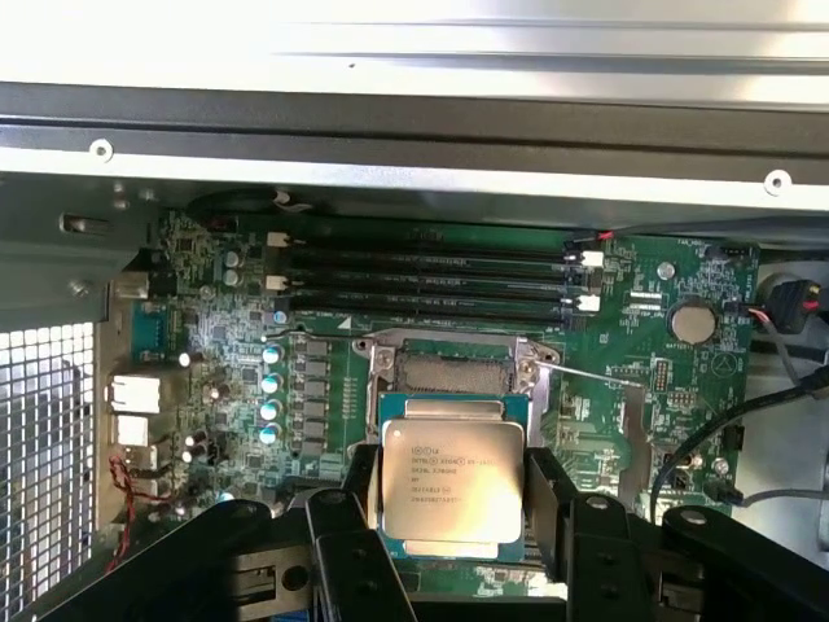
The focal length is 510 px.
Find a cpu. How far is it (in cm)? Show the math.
Position in the image: (450, 473)
Edges: (445, 556), (450, 395)
Size in pixels = √((450 - 445)² + (556 - 395)²) = 161 px
Actual size ≈ 4.4 cm
Depth = focal length × actual size / size in pixels = 510 × 4.4 / 161 = 13.9 cm
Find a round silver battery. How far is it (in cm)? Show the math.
Position in the image: (693, 322)
Edges: (670, 323), (715, 323)
Size in pixels = 715 - 670 = 45 px
Actual size ≈ 2.2 cm
Depth = focal length × actual size / size in pixels = 510 × 2.2 / 45 = 24.9 cm
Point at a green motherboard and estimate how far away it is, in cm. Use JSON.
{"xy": [636, 350], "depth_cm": 25.4}
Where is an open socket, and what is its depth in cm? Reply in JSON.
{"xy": [447, 368], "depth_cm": 25.5}
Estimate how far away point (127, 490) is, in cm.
25.6
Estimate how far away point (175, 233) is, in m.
0.267
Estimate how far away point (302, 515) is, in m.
0.107
